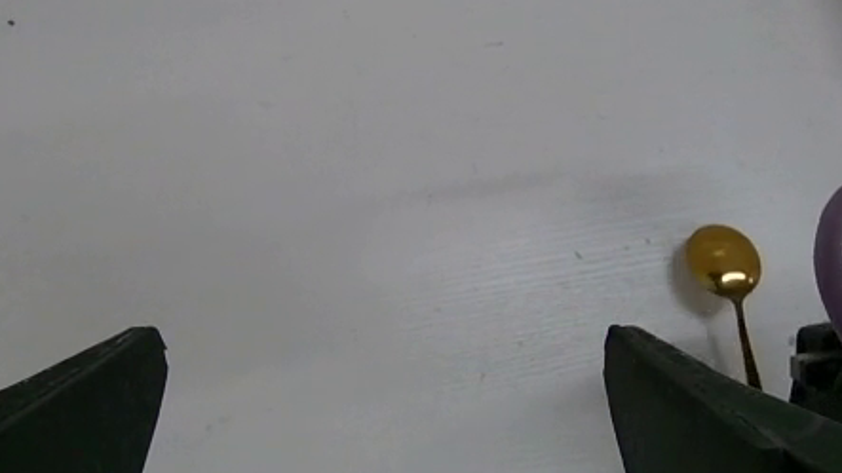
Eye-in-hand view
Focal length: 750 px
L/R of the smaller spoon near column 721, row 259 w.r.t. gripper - Right
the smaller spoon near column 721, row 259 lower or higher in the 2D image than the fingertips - Higher
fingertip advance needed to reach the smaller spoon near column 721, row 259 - 177 mm
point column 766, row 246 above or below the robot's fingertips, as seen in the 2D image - Above
